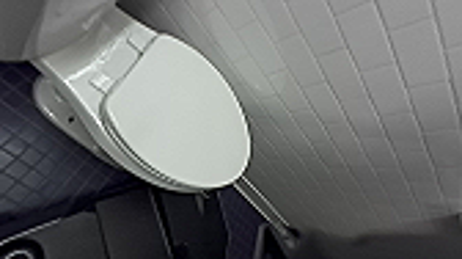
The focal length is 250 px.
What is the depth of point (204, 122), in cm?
68.3
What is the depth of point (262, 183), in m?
1.27
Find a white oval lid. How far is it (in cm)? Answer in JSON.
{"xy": [174, 119], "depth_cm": 61.7}
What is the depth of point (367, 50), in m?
0.54
